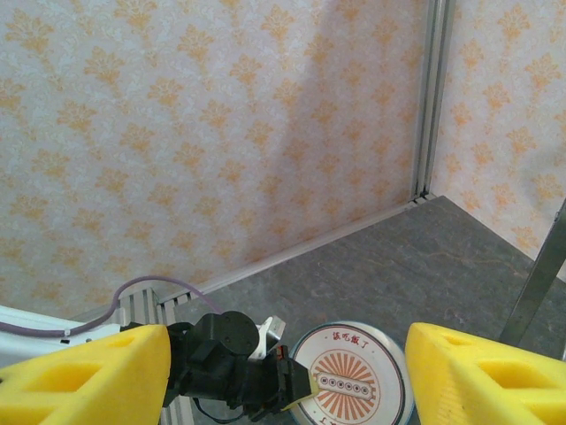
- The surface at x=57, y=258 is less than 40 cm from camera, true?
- No
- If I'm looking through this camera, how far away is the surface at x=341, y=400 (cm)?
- 52.5 cm
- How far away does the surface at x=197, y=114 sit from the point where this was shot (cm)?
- 61.0 cm
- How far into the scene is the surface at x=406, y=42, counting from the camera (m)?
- 0.688 m
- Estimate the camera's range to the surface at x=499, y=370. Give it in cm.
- 7.1 cm
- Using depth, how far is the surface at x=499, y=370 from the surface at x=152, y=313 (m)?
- 0.759 m
